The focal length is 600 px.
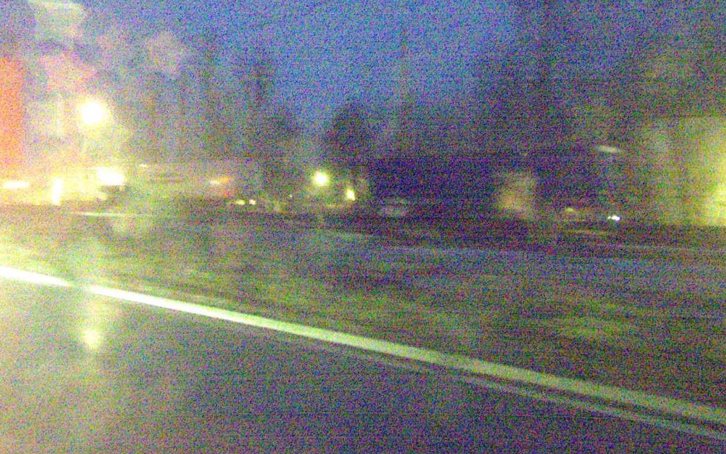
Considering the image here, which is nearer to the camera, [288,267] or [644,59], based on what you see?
[288,267]

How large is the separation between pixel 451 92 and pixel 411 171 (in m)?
19.2

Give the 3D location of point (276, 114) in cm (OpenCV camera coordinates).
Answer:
(-842, -1066, 5794)

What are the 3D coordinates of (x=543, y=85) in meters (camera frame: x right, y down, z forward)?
(12.19, -9.33, 40.54)

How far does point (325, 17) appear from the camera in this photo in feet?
6.61

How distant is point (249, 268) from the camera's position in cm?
927

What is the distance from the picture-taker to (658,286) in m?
7.10

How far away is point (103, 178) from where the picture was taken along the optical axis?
57.1 metres

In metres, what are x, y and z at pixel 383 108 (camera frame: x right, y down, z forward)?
(2.08, -11.74, 60.74)

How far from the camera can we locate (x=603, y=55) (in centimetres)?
4087

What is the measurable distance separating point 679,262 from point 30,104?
57.7 feet

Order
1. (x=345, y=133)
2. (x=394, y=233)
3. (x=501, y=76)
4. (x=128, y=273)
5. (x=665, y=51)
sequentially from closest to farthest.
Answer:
(x=128, y=273) → (x=394, y=233) → (x=665, y=51) → (x=501, y=76) → (x=345, y=133)

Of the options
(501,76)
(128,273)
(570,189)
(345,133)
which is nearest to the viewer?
(128,273)

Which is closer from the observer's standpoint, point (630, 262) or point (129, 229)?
point (630, 262)

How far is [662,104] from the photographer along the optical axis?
111 feet

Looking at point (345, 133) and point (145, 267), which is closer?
point (145, 267)

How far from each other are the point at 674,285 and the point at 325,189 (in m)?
55.6

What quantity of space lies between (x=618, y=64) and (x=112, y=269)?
36.3 m

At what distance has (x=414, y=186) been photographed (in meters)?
34.8

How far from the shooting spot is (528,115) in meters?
40.8

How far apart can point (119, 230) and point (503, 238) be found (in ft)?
36.4

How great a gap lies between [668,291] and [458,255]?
371 centimetres

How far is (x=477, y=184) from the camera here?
32413mm
